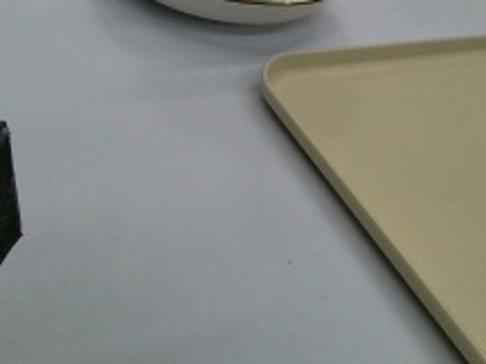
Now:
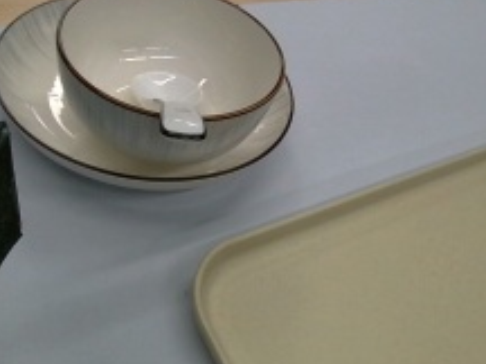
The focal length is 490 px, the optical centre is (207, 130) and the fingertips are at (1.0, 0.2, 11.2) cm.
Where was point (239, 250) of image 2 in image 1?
[299, 63]
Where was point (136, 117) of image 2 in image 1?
out of view
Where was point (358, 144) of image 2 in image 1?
[402, 27]
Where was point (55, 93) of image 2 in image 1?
out of view
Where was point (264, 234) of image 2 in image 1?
[319, 55]
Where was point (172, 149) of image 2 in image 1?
out of view
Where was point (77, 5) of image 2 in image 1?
out of view
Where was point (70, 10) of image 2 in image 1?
out of view
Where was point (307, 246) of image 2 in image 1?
[356, 73]
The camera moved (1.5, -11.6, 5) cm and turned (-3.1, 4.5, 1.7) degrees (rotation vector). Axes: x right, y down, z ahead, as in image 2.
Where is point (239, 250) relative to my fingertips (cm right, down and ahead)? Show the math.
Same point in image 1: (299, 63)
Lens distortion: small
Corrected for the turn = (299, 63) rotated by (3.1, -4.5, -1.7) degrees = (258, 35)
Disparity in y = 35 - 250 = -215 px
Pixels from centre = 35 - 130 = -95 px
Depth = (focal length × move down - pixels from centre × move ahead) / disparity = (490 × (-11.6) - (-95) × 5) / (-215) = (-5684 - (-475)) / (-215) = -5209 / (-215) = 24.2 cm
Right of the camera = (x - centre x) × depth / focal length = (239 - 207) × 24.2 / 490 = 1.6 cm
Down from the camera = (y - centre y) × depth / focal length = (250 - 130) × 24.2 / 490 = 5.9 cm
Offset = (right, down, depth) - fingertips = (1.6, 5.9, 24.2) - (1.0, 0.2, 11.2) = (0.6, 5.7, 13.0) cm
Between the fingers? no
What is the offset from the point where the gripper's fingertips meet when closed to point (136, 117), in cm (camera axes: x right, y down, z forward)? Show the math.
Same point in image 1: out of view, so can't triangulate
Depth ≈ 21.0 cm
Right of the camera = (x - centre x) × depth / focal length = (136 - 207) × 21.0 / 490 = -3.0 cm
Down from the camera = (y - centre y) × depth / focal length = (117 - 130) × 21.0 / 490 = -0.6 cm
Offset = (right, down, depth) - fingertips = (-3.0, -0.6, 21.0) - (1.0, 0.2, 11.2) = (-4.0, -0.8, 9.8) cm
Between the fingers? no
